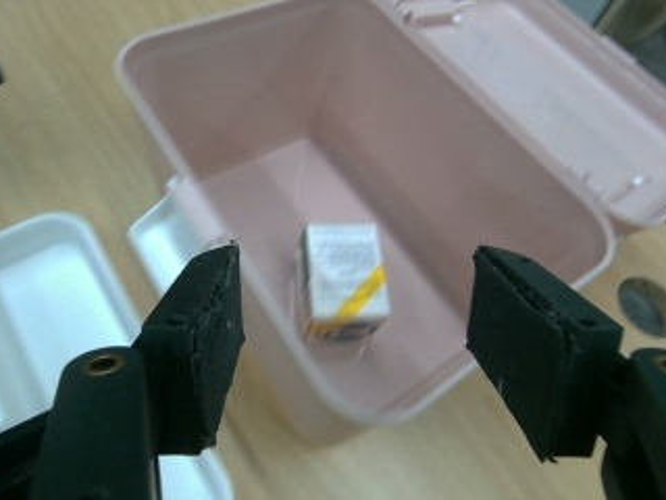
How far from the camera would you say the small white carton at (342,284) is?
26.1cm, roughly.
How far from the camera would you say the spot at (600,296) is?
34.3cm, roughly.
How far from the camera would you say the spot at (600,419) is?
7.2cm, roughly.
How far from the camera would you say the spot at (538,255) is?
25.2cm, roughly.
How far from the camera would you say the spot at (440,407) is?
28.3cm, roughly.
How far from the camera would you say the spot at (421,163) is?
30.0cm, roughly.
